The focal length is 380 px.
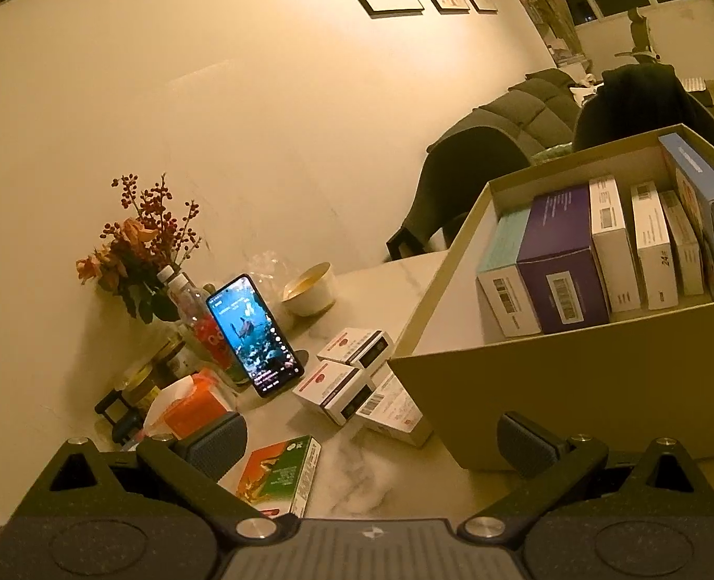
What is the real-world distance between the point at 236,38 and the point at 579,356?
3.908 ft

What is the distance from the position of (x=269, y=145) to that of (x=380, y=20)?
94.1 cm

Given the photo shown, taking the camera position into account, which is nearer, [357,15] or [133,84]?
[133,84]

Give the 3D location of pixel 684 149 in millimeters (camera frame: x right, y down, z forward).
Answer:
(275, -129, 229)

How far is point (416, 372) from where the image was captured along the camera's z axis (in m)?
0.209

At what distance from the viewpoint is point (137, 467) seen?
0.069 m

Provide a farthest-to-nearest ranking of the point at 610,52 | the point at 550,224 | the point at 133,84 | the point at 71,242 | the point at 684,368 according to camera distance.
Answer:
the point at 610,52 > the point at 133,84 > the point at 71,242 > the point at 550,224 > the point at 684,368

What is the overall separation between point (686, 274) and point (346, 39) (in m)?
1.394

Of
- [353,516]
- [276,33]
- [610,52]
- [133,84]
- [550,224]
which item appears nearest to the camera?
[353,516]

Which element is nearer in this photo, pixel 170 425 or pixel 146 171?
pixel 170 425

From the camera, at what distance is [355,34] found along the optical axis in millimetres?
1271

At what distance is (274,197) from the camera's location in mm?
979

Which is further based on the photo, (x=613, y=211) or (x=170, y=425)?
(x=170, y=425)

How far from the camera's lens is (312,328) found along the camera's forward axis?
64.7 centimetres

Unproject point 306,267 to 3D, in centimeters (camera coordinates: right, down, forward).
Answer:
(-13.3, -5.9, 102.3)

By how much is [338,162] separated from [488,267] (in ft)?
3.001

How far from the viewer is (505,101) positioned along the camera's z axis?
1804 millimetres

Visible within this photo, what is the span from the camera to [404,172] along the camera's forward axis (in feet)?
4.382

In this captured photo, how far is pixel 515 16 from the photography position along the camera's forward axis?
2.628 m

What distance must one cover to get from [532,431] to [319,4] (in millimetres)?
1555

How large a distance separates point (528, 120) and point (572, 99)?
1.012m

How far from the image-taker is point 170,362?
68.2 cm

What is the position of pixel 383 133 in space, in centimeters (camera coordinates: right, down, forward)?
(8.7, -55.1, 129.2)
